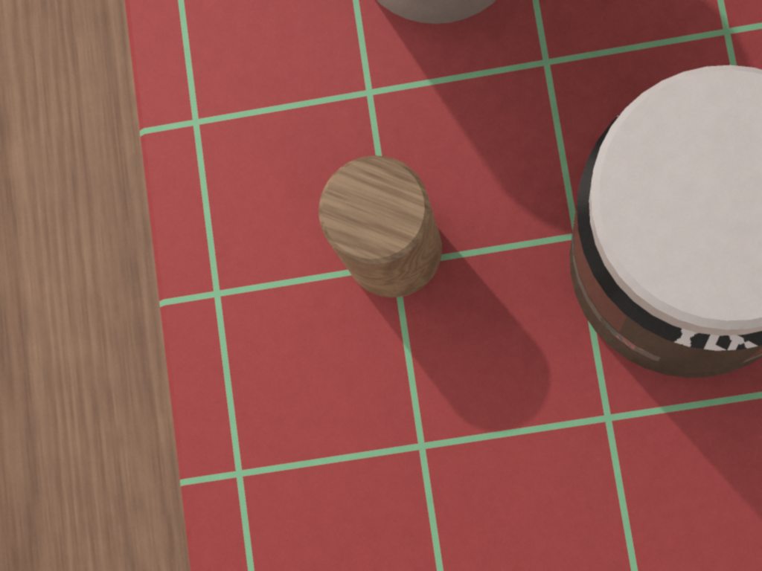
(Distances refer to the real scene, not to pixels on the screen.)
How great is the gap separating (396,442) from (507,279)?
2.52 inches

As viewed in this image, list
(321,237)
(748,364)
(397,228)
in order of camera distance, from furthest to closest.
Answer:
(321,237), (748,364), (397,228)

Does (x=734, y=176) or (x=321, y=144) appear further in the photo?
(x=321, y=144)

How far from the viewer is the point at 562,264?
17.85 inches

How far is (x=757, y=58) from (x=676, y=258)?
13.2 cm

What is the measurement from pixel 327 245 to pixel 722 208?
0.149 meters

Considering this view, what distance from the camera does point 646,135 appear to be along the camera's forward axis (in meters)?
0.362

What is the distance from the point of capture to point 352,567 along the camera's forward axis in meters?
0.444

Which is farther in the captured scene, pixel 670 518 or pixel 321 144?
pixel 321 144

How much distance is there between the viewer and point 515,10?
0.470 meters

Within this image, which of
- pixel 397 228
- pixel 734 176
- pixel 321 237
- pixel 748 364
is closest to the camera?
pixel 734 176

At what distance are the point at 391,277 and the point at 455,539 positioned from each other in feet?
0.287

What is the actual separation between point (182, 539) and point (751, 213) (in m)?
0.956

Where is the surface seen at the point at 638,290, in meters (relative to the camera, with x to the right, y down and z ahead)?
(0.065, 0.001, 0.356)

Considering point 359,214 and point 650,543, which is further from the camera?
point 650,543

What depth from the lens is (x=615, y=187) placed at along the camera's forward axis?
36.0 cm

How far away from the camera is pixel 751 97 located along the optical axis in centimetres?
36.1

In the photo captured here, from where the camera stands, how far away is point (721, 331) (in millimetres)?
358

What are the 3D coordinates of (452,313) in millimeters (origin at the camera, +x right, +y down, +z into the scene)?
(23, 9, 454)

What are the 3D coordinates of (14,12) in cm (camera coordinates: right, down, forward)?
(-35.2, -26.3, 134.3)

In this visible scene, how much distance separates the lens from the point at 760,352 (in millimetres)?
393

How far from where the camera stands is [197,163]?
47.2 centimetres

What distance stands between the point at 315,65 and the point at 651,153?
5.95 inches
